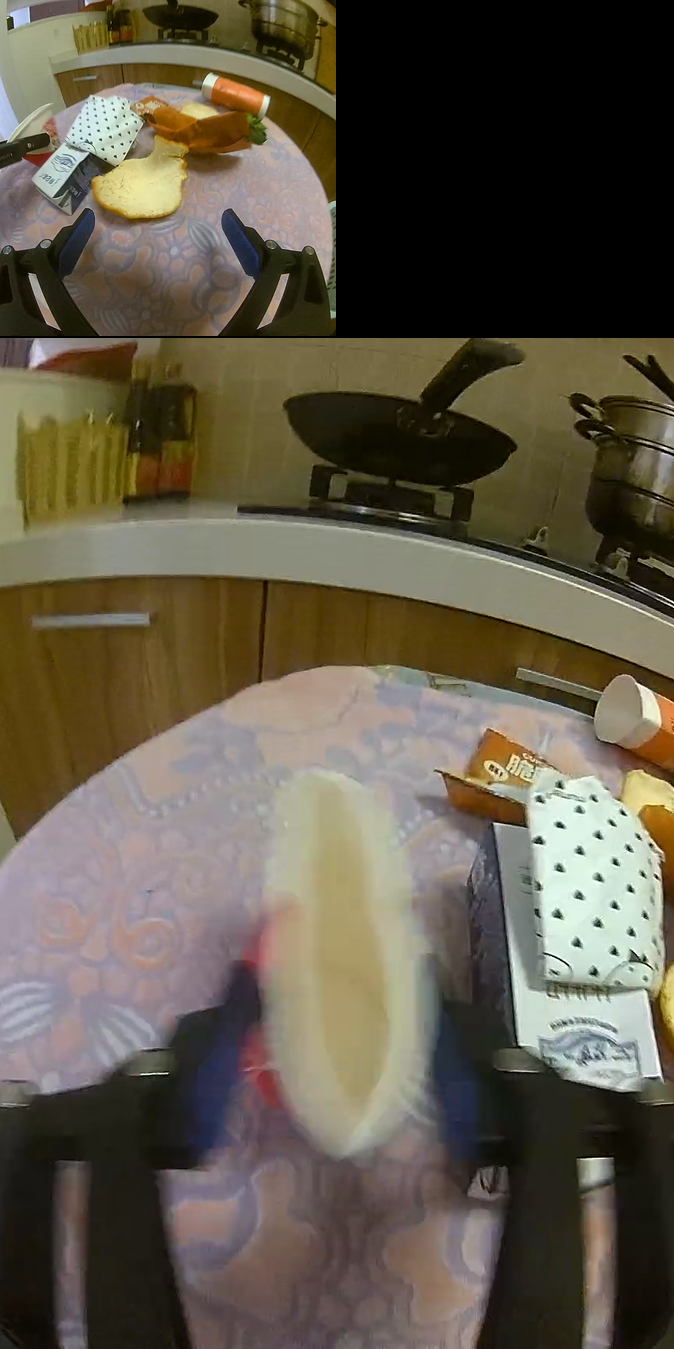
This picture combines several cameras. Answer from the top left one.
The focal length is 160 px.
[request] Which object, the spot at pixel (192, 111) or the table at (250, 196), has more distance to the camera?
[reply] The spot at pixel (192, 111)
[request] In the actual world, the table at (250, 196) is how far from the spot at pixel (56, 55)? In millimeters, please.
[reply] 850 millimeters
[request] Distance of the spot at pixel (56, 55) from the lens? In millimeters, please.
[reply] 443 millimeters
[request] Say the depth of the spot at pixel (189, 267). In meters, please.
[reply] 0.118 meters
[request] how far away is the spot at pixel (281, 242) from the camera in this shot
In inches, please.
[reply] 4.9 inches
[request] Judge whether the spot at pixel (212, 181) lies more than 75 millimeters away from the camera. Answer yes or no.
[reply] Yes
